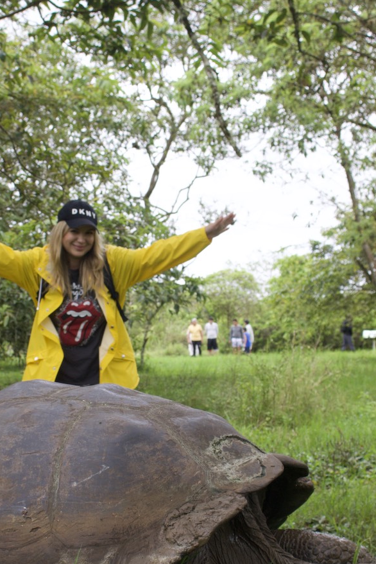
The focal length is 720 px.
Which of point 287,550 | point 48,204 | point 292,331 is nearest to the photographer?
point 287,550

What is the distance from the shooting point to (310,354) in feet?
30.1

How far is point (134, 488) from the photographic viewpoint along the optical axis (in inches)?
84.4

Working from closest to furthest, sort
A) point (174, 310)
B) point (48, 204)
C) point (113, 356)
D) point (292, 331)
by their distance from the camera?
point (113, 356) → point (48, 204) → point (174, 310) → point (292, 331)

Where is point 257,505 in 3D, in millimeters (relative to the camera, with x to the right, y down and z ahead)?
(251, 813, 2567)

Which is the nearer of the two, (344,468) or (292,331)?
(344,468)

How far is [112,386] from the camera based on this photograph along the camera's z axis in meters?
2.73

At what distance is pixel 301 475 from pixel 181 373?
9.70 m

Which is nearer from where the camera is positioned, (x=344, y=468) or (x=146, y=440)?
(x=146, y=440)

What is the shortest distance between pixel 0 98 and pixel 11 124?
0.38 meters

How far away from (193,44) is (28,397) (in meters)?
2.47

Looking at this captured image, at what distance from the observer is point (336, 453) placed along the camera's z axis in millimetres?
5507

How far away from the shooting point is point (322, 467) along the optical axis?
5196 mm

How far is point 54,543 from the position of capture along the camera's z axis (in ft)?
6.63

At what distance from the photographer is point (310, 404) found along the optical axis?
24.4 ft

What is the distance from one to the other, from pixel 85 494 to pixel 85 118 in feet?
19.8

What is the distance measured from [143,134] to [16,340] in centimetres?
712

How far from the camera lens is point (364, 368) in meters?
12.8

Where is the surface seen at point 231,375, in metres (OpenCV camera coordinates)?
(0.61, 1.35, 10.34)

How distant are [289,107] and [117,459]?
595 cm

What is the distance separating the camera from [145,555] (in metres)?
2.02

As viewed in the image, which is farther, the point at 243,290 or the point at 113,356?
the point at 243,290

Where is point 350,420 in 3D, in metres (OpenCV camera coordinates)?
(1.56, 1.35, 7.06)
